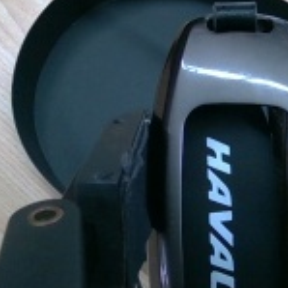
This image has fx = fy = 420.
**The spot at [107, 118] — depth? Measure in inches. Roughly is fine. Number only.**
10

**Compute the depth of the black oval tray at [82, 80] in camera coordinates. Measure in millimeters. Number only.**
255

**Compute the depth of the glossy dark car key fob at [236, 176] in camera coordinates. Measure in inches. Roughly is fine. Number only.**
4

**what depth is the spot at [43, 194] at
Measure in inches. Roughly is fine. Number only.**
9

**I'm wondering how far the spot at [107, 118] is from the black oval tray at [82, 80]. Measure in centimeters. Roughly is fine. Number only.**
3

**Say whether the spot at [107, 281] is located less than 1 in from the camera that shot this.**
No.

